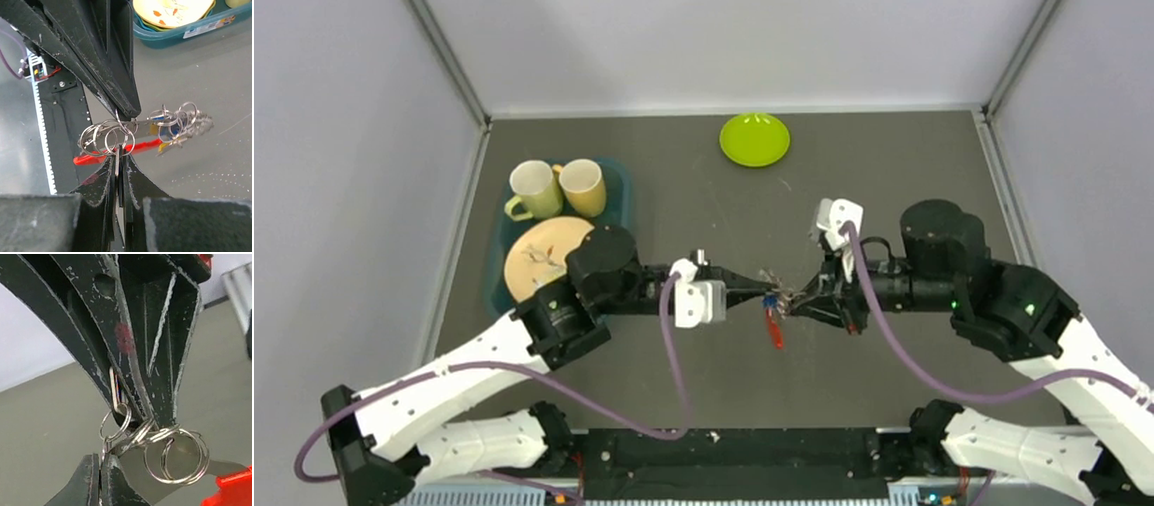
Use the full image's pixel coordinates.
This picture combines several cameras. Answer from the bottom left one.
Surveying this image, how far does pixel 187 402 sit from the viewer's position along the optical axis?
585mm

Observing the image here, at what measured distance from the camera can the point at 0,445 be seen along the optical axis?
0.714 metres

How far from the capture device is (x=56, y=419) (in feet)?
2.270

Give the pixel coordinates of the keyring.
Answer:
[177, 458]

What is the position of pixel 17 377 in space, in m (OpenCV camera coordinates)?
(-0.258, -0.006, 0.854)

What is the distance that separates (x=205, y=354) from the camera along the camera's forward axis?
0.636 meters

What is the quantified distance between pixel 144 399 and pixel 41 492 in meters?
0.496

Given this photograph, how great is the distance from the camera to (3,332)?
31.40 inches

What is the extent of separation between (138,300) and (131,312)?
0.011m

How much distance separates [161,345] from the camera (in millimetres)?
174

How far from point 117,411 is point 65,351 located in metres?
0.708

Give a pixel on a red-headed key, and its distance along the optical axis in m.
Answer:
(223,503), 0.176 m

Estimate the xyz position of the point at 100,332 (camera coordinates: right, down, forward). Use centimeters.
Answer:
(-1.1, -1.9, 15.1)

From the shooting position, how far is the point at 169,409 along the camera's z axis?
0.169m

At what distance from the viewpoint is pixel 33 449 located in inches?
26.25

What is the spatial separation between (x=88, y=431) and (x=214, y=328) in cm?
28.8

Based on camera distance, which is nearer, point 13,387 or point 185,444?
point 185,444

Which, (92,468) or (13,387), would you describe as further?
(13,387)

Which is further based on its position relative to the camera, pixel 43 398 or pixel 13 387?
pixel 13 387
